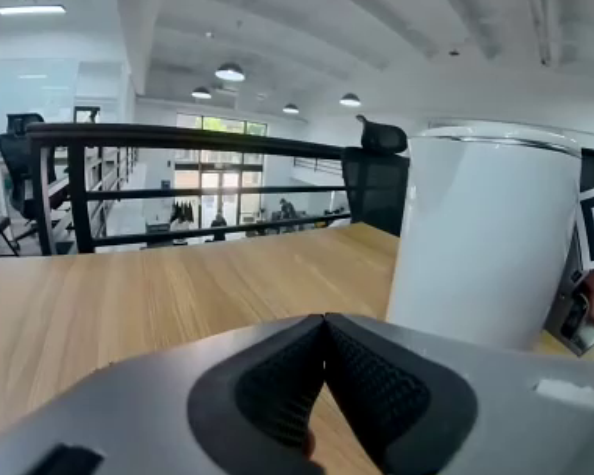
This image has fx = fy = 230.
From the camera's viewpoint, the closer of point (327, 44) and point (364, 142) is point (364, 142).
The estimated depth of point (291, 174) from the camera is 737.8 cm.
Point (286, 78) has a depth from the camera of 584.6 cm.
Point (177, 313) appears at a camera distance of 32.6 cm.
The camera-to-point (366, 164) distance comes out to 98.9 cm.
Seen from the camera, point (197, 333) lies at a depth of 29.9 cm.
